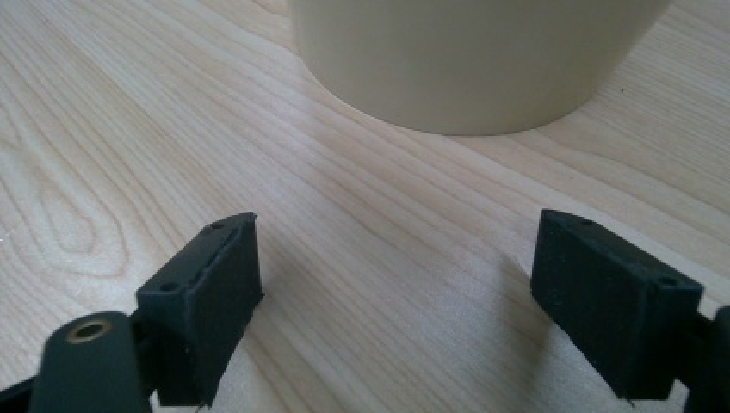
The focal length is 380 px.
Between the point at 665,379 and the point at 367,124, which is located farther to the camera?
the point at 367,124

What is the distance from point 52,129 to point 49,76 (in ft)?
0.10

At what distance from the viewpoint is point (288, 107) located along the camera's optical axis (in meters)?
0.14

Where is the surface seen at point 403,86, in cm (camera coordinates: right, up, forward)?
(1.2, 3.7, 11.7)

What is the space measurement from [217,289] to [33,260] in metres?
0.08

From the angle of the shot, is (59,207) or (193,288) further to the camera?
(59,207)

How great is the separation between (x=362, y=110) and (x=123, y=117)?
0.09 metres

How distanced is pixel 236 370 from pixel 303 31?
4.35 inches

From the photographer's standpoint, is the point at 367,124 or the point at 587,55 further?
the point at 367,124

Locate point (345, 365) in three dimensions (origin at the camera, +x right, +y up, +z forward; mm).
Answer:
(-5, -40, 94)

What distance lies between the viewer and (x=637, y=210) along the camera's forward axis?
117mm

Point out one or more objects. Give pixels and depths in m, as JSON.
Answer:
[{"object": "cream container", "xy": [470, 61], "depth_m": 0.103}]

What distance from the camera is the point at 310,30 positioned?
0.414 ft

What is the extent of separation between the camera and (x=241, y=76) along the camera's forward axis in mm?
145

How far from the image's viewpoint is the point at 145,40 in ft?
0.51

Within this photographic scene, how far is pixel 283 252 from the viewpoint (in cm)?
10.9

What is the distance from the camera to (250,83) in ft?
0.47

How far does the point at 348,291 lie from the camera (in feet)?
0.34
